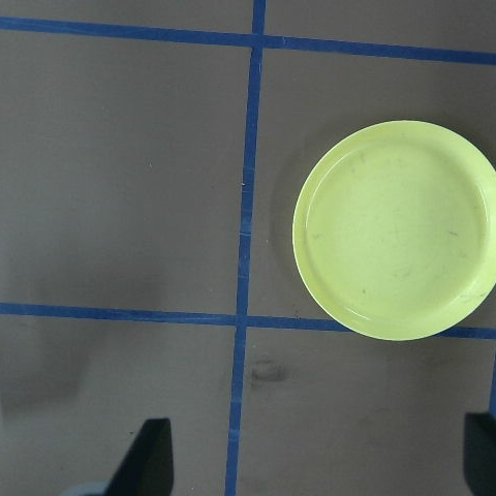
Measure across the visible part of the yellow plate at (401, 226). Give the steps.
True size ≈ 18.6 cm
Opposite edges: (401, 121), (401, 339)
Size in pixels = 339 - 121 = 218 px
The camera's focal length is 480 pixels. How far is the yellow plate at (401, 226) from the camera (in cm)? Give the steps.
Depth = focal length × true size / size in pixels = 480 × 18.6 / 218 = 41.0 cm
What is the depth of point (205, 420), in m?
0.435
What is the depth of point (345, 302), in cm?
42.0
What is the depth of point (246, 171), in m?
0.410
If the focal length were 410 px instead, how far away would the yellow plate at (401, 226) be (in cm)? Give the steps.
Depth = focal length × true size / size in pixels = 410 × 18.6 / 218 = 35.0 cm
